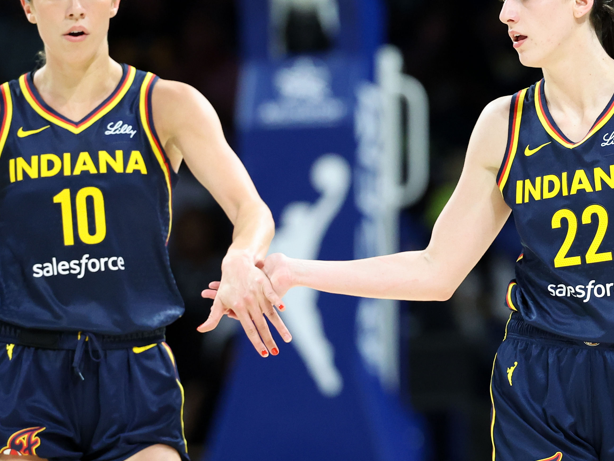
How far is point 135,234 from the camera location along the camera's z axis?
8421mm

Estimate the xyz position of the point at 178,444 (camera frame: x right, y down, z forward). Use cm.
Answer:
(-34, 56, 834)

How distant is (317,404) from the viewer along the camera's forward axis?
14718 millimetres

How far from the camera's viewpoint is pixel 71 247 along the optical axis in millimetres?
8355

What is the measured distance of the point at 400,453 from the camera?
48.4 ft

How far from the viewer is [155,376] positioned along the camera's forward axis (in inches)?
330

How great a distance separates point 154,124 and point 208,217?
40.9 ft

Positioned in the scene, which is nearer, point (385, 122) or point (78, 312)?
point (78, 312)

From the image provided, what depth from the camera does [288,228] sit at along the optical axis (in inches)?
595

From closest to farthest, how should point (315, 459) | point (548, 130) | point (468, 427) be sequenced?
1. point (548, 130)
2. point (315, 459)
3. point (468, 427)

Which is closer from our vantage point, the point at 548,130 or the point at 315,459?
the point at 548,130

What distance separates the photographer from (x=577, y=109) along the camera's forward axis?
8.16m

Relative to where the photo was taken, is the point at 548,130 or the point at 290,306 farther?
the point at 290,306

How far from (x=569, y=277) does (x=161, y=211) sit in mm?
1260

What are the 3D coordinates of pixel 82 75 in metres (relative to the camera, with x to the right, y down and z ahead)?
(-0.61, -0.42, 8.64)

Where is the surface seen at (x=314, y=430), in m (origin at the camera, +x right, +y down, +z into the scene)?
(0.04, 0.92, 14.62)

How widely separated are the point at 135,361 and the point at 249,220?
19.8 inches

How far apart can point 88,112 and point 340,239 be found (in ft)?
21.5

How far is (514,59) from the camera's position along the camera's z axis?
933 inches

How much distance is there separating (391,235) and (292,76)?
1148 mm

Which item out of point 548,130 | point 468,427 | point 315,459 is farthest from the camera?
point 468,427

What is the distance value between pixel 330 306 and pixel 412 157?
167cm

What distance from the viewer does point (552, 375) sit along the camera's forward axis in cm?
789
